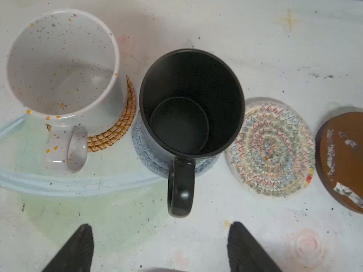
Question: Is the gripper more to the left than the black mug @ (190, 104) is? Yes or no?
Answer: Yes.

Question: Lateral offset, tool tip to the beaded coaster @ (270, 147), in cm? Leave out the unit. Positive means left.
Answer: -12.9

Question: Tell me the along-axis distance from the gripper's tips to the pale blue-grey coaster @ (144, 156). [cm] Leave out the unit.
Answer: 14.1

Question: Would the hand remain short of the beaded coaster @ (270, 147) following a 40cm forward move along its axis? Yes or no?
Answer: No.

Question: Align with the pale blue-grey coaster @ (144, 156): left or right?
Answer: left

